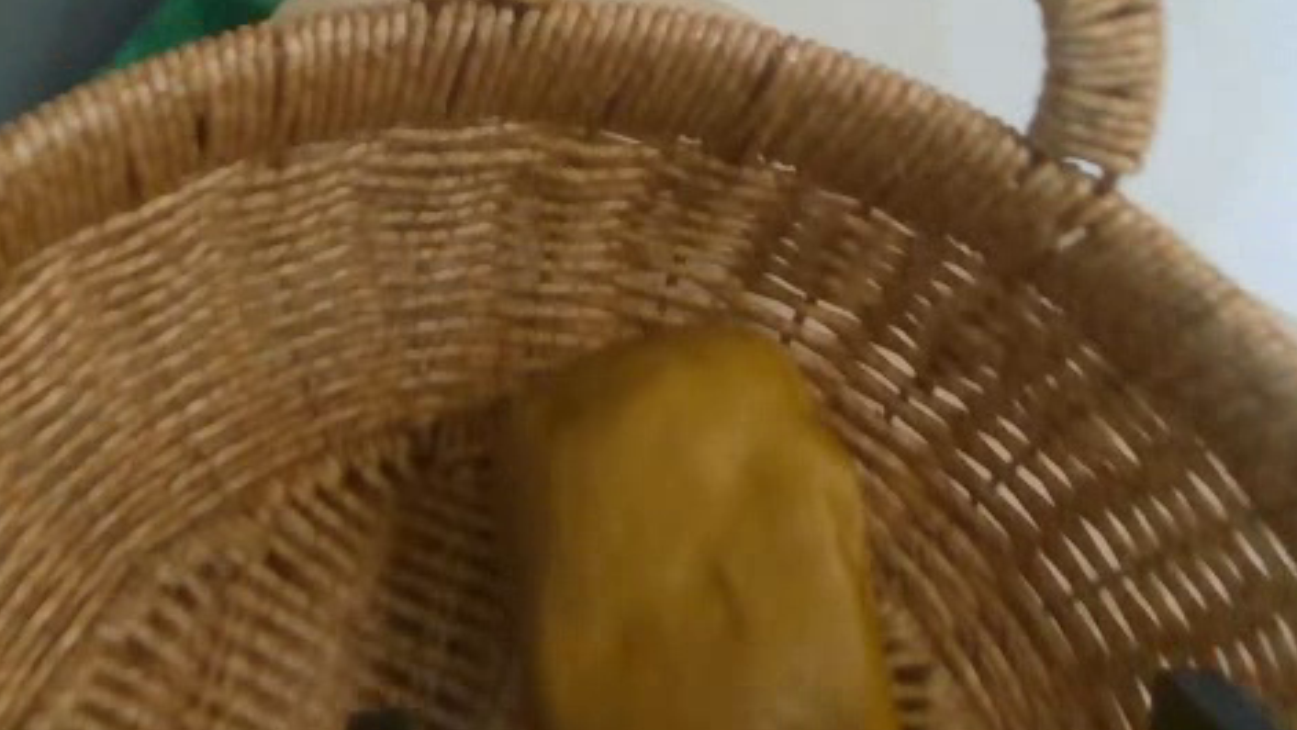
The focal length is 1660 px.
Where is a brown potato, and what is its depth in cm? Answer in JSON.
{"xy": [703, 615], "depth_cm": 25.2}
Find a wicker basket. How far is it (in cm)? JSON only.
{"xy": [86, 522], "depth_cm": 27.4}
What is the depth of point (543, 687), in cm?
25.9
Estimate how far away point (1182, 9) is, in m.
0.376
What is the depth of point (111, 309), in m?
0.264
